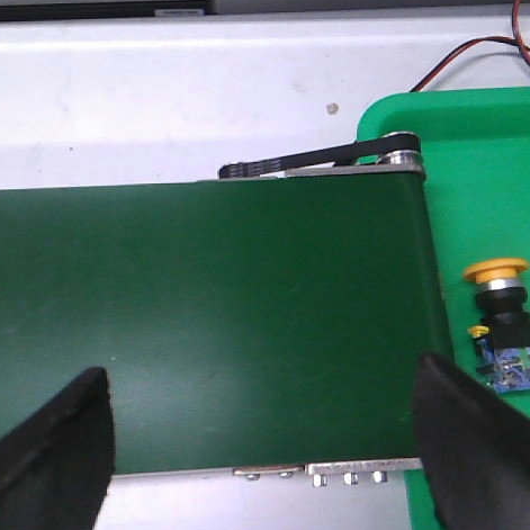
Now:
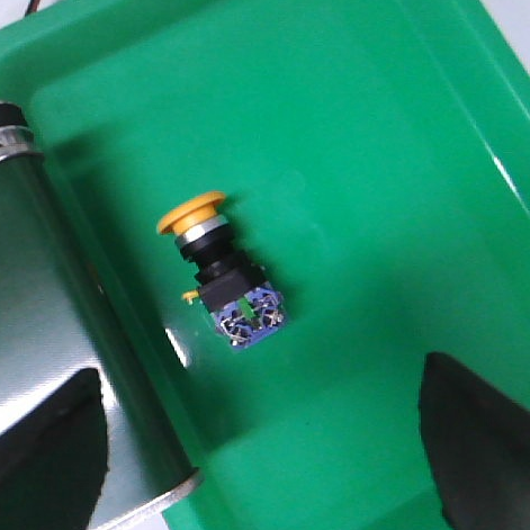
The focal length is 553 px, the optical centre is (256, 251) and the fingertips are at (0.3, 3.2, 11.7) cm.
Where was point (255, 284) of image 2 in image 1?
out of view
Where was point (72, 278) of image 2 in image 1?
[426, 278]
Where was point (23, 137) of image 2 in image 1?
[420, 161]
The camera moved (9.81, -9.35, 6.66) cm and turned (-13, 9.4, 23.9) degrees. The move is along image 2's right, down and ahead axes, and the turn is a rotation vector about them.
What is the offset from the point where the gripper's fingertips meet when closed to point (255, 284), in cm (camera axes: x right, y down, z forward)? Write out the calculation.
In image 1: out of view, so can't triangulate
Depth ≈ 26.5 cm
Right of the camera = (x - centre x) × depth / focal length = (255 - 256) × 26.5 / 553 = 0.0 cm
Down from the camera = (y - centre y) × depth / focal length = (284 - 251) × 26.5 / 553 = 1.6 cm
Offset = (right, down, depth) - fingertips = (0.0, 1.6, 26.5) - (0.3, 3.2, 11.7) = (-0.3, -1.6, 14.8) cm
Between the fingers? no
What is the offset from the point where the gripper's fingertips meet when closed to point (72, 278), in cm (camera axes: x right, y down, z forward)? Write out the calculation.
In image 1: (426, 278)
Lens distortion: small
Without the rotation = (426, 278) rotated by (13, -9.4, -23.9) degrees = (307, 103)
Disparity in x = 307 - 72 = 235 px
Pixels from centre = 307 - 256 = 51 px
Depth = (focal length × move right - pixels from centre × move ahead) / disparity = (553 × 9.81 - 51 × 6.66) / 235 = (5424.93 - 339.66) / 235 = 5085.27 / 235 = 21.6 cm
Right of the camera = (x - centre x) × depth / focal length = (72 - 256) × 21.6 / 553 = -7.2 cm
Down from the camera = (y - centre y) × depth / focal length = (278 - 251) × 21.6 / 553 = 1.1 cm
Offset = (right, down, depth) - fingertips = (-7.2, 1.1, 21.6) - (0.3, 3.2, 11.7) = (-7.5, -2.1, 9.9) cm
Between the fingers? no
